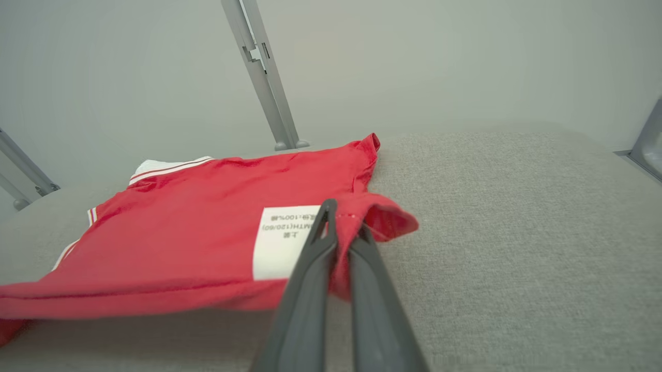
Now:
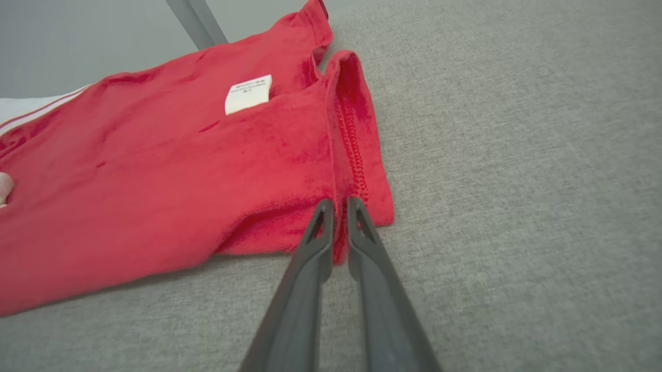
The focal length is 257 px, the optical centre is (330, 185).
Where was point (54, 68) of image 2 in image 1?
[158, 128]
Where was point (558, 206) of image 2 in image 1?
[525, 320]
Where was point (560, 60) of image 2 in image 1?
[544, 217]
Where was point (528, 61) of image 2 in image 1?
[522, 214]
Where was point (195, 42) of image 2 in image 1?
[271, 127]
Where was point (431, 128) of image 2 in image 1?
[451, 253]
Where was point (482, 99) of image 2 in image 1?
[487, 238]
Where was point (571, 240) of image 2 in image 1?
[529, 343]
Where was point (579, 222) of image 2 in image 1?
[536, 333]
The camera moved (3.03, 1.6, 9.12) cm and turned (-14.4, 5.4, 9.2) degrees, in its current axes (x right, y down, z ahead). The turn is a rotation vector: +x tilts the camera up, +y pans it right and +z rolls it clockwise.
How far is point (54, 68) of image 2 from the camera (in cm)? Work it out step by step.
In image 1: (158, 128)
Lens distortion: too large to triangulate
Depth by eye ≈ 58.5 cm
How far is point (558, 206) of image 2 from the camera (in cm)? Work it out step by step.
In image 1: (525, 320)
Lens distortion: too large to triangulate
Depth by eye ≈ 10.0 cm
